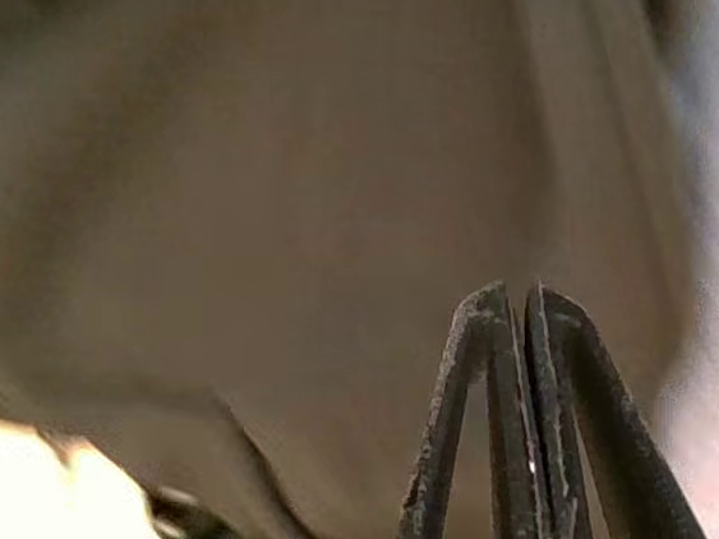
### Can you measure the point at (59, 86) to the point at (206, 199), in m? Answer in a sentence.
Measured point to point, the point at (59, 86) and the point at (206, 199) are 0.043 metres apart.

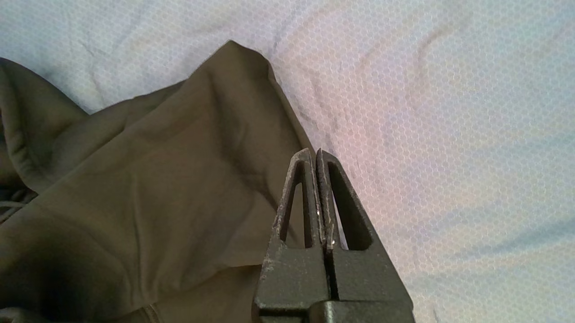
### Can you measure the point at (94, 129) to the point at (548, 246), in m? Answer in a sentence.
Measured point to point, the point at (94, 129) and the point at (548, 246) are 0.508 metres apart.

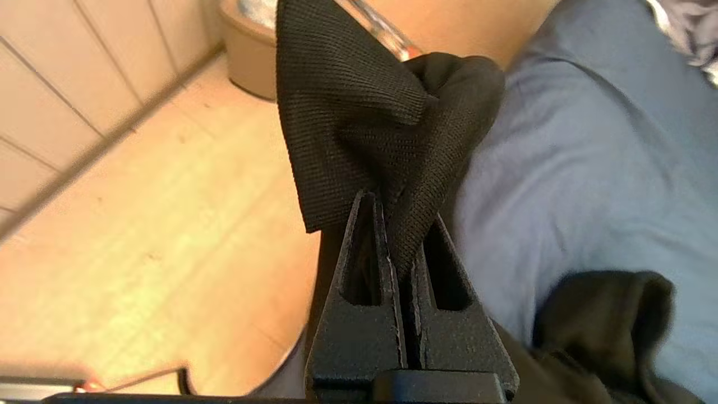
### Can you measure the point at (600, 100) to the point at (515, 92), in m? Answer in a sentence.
Measured point to point, the point at (600, 100) and the point at (515, 92) are 0.153 metres apart.

